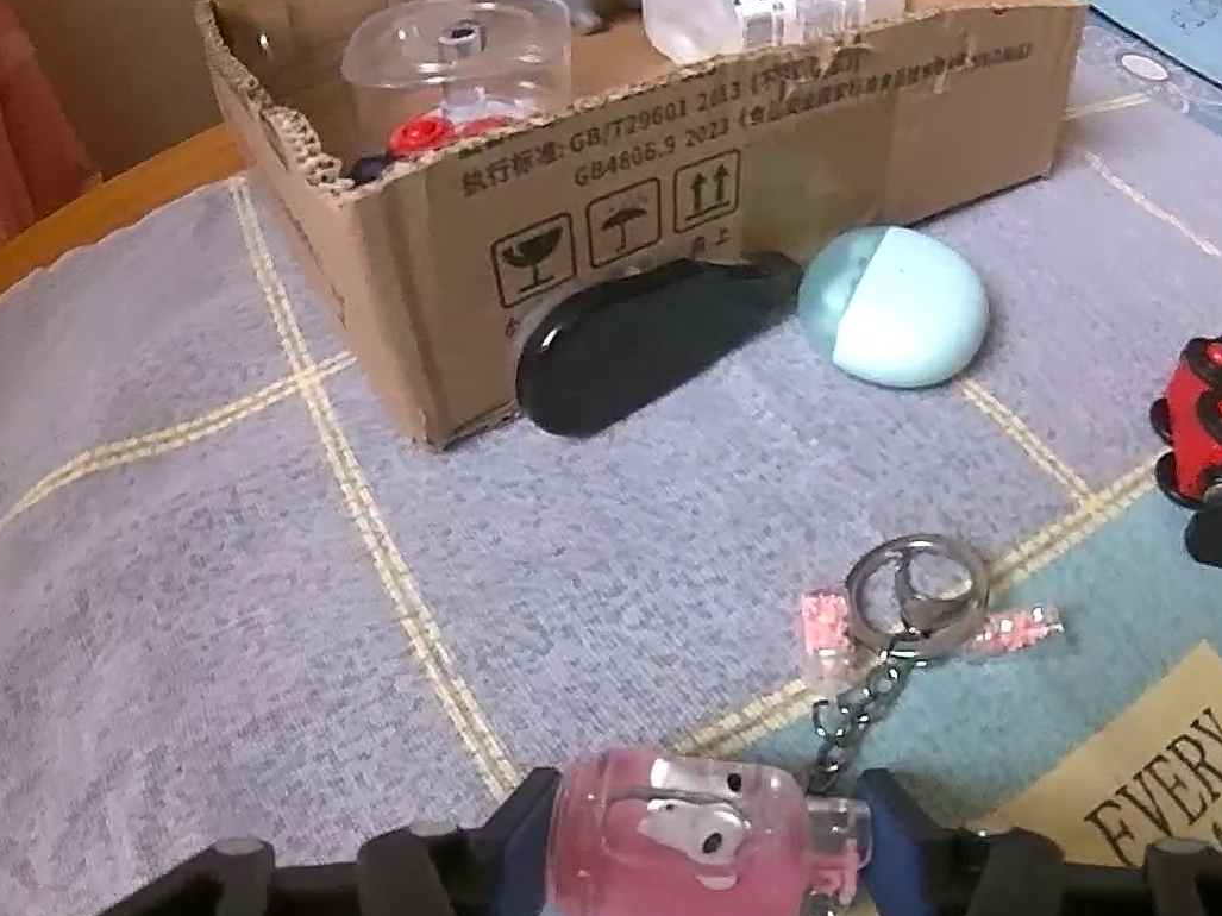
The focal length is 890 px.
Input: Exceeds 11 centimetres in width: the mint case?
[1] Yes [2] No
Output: [2]
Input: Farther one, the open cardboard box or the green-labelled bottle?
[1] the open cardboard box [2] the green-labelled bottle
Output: [2]
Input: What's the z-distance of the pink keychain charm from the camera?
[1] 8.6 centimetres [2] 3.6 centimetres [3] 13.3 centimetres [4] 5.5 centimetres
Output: [3]
